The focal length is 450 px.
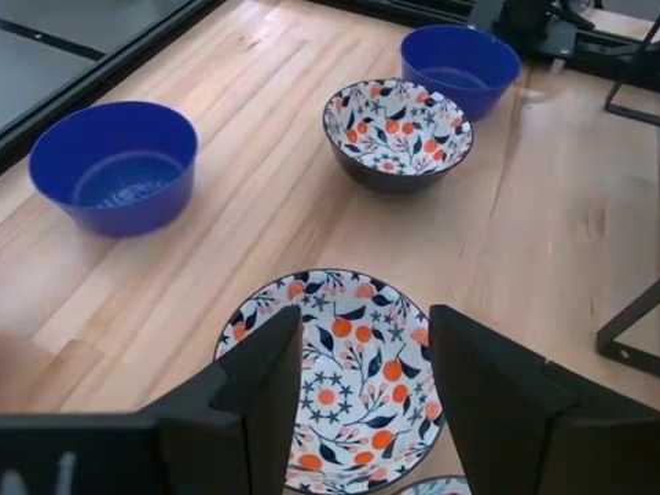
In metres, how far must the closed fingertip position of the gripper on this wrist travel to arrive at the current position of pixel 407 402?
0.156

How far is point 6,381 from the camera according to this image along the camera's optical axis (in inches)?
10.43

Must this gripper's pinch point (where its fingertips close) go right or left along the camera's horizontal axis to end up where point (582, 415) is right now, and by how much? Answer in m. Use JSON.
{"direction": "right", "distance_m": 0.023}

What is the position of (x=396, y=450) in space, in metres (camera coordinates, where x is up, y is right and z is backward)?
(-0.102, 0.033, -0.222)

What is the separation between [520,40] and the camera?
0.513 m

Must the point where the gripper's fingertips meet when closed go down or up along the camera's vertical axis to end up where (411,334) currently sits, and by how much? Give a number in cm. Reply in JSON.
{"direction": "down", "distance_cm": 2.9}

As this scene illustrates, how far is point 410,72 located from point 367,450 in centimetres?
34.1

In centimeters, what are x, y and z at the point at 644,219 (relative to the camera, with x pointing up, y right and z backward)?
(2.4, 27.1, -38.2)

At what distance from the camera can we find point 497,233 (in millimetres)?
362

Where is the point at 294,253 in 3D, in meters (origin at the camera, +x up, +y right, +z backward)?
(-0.005, -0.027, -0.337)

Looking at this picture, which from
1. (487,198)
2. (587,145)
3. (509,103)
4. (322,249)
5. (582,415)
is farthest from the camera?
(509,103)

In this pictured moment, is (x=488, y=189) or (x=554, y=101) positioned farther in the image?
(x=554, y=101)

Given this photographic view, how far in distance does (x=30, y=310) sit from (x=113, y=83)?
10.32 inches

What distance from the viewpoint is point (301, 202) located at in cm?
36.9

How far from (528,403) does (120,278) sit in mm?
308

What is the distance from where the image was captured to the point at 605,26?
22.76 inches

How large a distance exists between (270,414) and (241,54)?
0.503 m

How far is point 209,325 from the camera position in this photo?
29.7 cm

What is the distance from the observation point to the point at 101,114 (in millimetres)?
357

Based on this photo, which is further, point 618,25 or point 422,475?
point 618,25

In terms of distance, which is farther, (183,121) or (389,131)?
(389,131)

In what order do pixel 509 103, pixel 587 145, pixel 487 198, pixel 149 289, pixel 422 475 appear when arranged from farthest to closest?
pixel 509 103
pixel 587 145
pixel 487 198
pixel 149 289
pixel 422 475

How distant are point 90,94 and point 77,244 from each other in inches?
7.28

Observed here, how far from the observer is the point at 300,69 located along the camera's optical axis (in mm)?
489

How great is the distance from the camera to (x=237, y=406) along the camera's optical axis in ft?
0.200

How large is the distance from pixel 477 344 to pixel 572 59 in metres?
0.557

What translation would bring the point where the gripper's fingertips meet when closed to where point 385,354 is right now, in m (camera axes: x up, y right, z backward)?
(-0.044, 0.024, -0.158)
